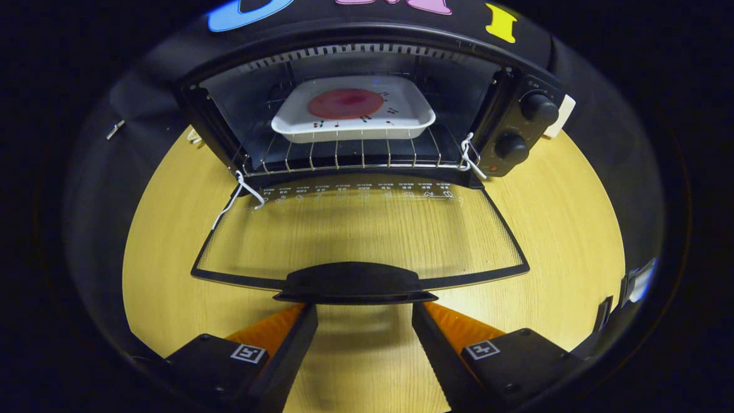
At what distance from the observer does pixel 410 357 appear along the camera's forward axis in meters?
0.132

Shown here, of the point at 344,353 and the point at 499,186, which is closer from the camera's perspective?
the point at 344,353

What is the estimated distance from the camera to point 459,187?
0.221 m

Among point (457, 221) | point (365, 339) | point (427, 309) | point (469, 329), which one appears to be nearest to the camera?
point (469, 329)

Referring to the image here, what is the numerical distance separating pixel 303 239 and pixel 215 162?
0.249 meters

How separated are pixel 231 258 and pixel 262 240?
0.155 feet

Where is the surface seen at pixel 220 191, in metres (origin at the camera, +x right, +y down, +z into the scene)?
(-0.211, -0.030, 0.242)

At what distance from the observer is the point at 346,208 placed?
8.54 inches

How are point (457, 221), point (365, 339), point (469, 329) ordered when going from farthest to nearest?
point (457, 221)
point (365, 339)
point (469, 329)

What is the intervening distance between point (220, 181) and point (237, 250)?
0.140 meters

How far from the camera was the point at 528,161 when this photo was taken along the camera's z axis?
241mm

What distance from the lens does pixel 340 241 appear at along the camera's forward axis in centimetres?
19.8

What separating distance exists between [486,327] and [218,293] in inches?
9.72

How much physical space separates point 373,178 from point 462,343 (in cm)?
20.2

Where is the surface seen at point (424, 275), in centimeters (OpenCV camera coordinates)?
(5.3, 7.2, 17.4)

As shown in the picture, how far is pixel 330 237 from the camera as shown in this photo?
200mm

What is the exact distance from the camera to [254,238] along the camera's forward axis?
0.659 ft

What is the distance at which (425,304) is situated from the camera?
0.124 metres

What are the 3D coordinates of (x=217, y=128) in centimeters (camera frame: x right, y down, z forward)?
(-13.7, -8.6, 14.0)

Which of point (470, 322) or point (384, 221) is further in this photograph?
point (384, 221)

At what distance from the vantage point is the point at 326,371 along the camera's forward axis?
124mm

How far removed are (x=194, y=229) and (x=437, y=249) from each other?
0.309 metres

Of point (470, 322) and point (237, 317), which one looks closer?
point (470, 322)
